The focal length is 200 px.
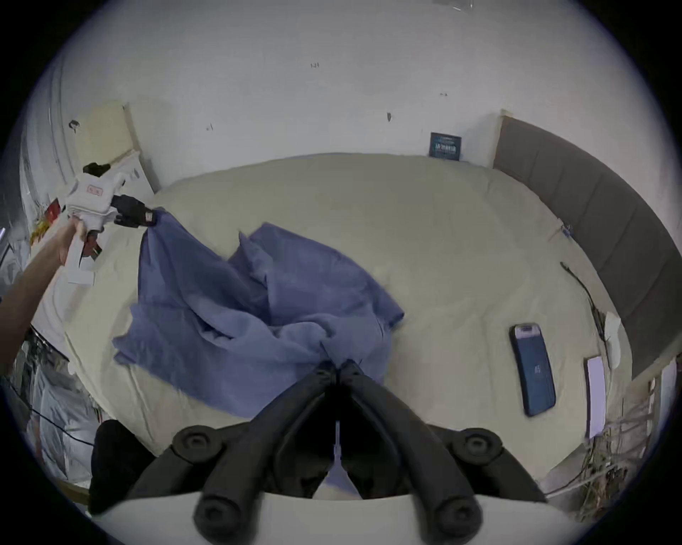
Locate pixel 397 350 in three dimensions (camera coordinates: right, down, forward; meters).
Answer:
(0.075, 0.103, 0.250)

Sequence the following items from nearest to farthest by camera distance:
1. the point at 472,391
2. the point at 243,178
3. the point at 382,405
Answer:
the point at 382,405, the point at 472,391, the point at 243,178

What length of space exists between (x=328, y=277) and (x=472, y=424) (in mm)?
299

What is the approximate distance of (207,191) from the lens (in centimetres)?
69.1

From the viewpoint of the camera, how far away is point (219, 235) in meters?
0.445

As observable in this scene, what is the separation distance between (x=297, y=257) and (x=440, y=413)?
0.319 meters

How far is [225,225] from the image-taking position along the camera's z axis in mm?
473

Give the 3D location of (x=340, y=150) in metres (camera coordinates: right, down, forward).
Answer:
(-0.002, -0.627, 0.913)

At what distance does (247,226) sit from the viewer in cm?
45.9

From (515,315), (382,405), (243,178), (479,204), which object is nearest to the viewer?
(382,405)

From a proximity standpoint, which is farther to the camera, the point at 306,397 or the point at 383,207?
the point at 383,207

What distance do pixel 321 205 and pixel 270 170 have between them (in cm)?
44.5

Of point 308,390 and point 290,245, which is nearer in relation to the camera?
point 308,390

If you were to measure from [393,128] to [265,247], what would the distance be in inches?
35.02

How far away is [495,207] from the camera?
1.495 feet

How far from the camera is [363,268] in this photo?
347mm

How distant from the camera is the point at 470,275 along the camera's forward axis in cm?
31.8

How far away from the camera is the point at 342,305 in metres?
0.287

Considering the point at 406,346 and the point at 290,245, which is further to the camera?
the point at 290,245

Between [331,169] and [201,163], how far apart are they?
3.029ft

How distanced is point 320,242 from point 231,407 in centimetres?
30.7

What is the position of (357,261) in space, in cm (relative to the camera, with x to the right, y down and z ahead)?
(3.0, -2.1, 35.8)

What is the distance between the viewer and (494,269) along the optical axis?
12.60 inches
